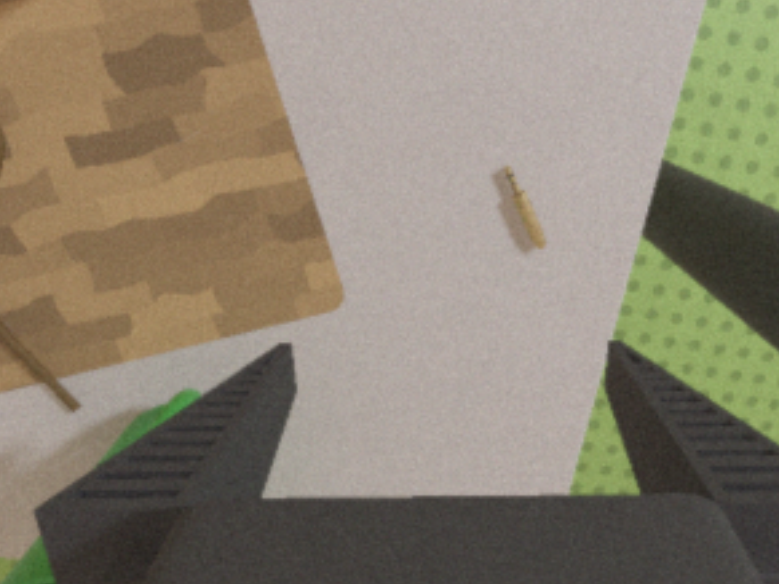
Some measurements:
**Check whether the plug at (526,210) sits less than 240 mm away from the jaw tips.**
yes

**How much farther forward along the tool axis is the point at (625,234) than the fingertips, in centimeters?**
It's 12.5 cm.

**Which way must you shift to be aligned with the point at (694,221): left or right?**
Confirmed: right.

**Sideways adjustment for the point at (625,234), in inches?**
For the point at (625,234): 3.3 in right.

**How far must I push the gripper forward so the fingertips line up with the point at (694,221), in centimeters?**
That'd be 34.8 cm.

